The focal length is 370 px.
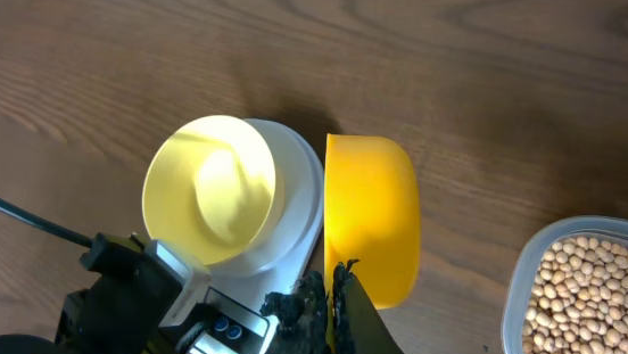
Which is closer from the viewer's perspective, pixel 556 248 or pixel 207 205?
pixel 556 248

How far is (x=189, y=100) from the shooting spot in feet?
1.384

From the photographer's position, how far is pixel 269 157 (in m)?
0.275

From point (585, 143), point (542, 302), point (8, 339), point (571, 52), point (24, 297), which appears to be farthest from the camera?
point (24, 297)

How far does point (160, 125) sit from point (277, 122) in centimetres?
14.6

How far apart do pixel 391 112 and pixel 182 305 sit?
0.239 metres

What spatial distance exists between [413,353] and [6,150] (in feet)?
1.839

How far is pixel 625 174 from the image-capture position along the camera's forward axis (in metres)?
0.277

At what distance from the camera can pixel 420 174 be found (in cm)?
32.3

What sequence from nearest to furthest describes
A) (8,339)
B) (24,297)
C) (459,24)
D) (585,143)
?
(8,339) < (585,143) < (459,24) < (24,297)

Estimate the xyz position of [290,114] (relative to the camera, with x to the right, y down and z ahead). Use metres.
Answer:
(-0.024, -0.064, 0.377)

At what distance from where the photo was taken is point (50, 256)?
0.427 meters

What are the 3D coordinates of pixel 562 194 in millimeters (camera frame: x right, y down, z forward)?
(196, 13, 286)

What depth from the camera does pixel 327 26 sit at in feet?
1.283

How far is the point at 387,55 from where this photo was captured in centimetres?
36.1

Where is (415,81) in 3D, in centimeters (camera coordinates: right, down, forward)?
(9.6, -9.0, 34.6)

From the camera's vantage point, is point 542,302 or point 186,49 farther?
point 186,49

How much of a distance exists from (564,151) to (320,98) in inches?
8.64

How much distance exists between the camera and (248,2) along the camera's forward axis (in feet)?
1.418

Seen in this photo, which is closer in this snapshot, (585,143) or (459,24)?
(585,143)

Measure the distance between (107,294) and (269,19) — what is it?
1.059 feet

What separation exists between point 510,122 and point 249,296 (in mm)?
269

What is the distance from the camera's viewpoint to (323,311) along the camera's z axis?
0.261 feet
